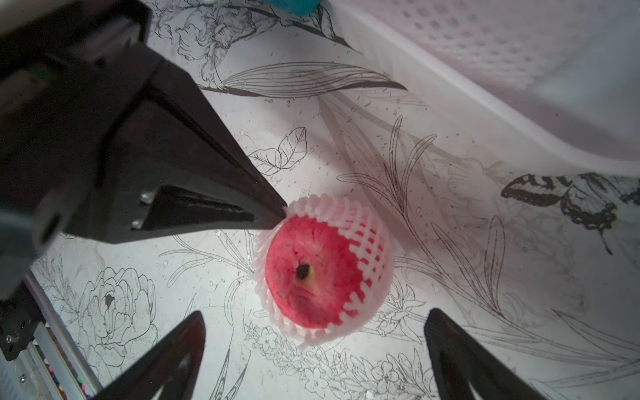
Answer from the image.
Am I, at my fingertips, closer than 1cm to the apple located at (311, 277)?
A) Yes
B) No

B

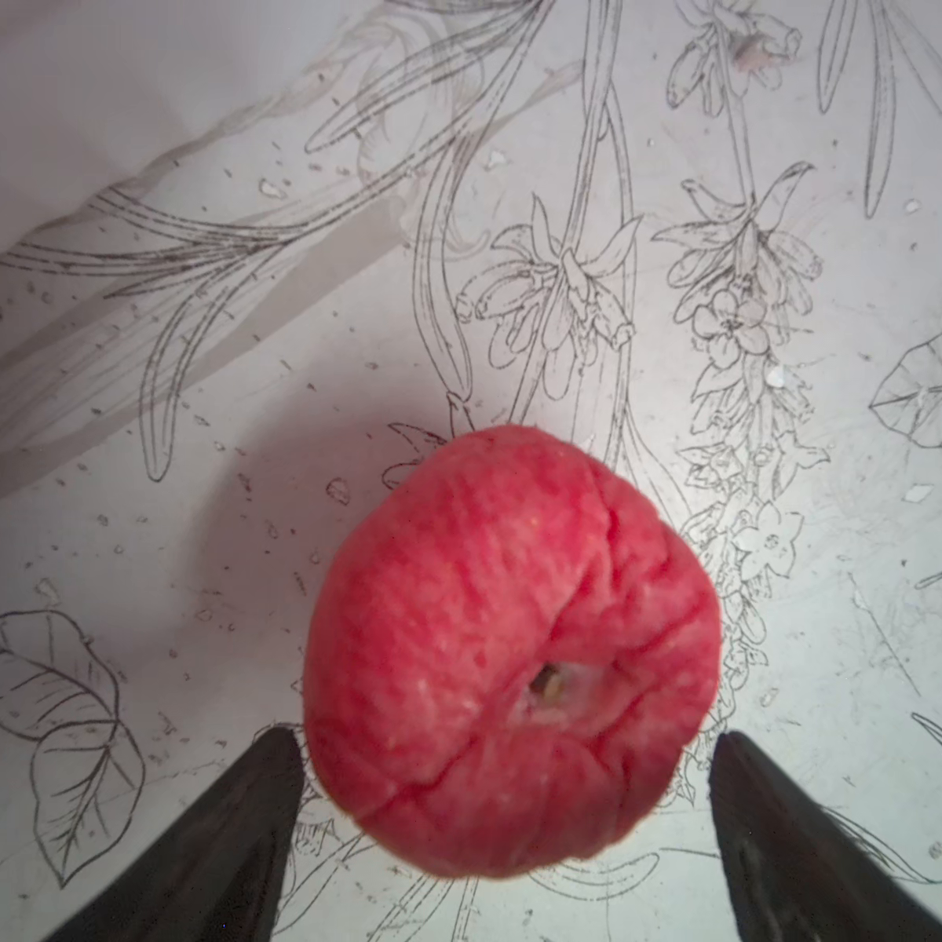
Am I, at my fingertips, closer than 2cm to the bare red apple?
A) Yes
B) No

B

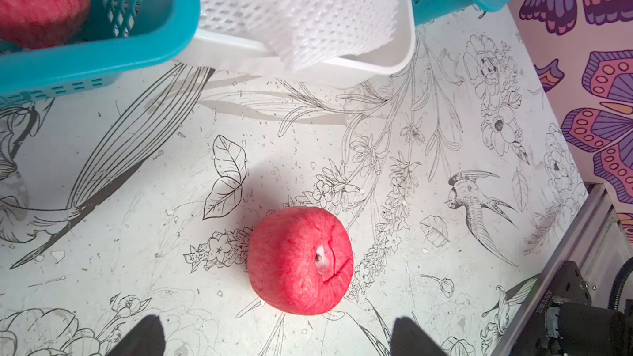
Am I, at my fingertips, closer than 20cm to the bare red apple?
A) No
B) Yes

B

